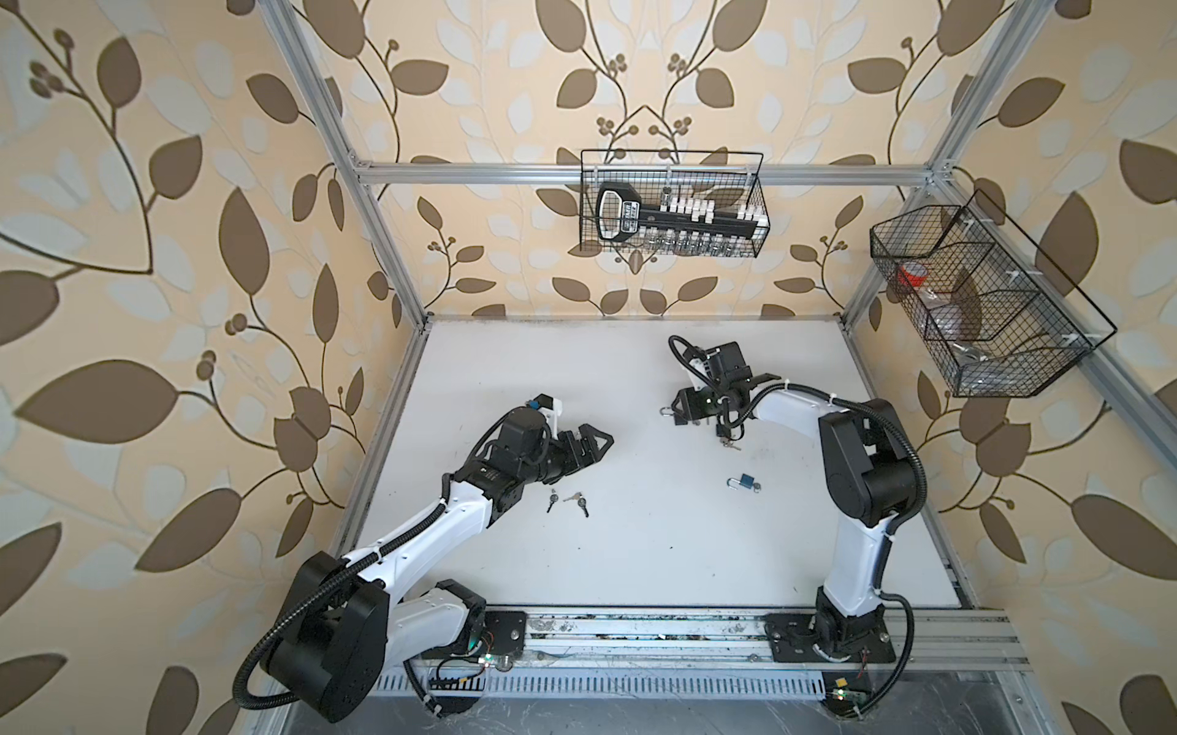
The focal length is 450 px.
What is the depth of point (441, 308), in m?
1.255
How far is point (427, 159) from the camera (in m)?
0.938
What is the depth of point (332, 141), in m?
0.872
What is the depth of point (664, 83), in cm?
82.4
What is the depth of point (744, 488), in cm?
92.6
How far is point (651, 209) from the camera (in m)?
0.851
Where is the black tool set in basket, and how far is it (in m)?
(621, 214), 0.860 m
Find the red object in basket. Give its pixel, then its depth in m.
(910, 272), 0.888 m
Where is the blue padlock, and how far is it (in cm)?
(743, 482), 92.9 cm
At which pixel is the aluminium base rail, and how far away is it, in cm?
(572, 652), 74.3 cm
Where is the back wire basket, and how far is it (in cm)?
(667, 203), 83.5 cm
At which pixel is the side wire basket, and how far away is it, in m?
(998, 320), 0.743 m
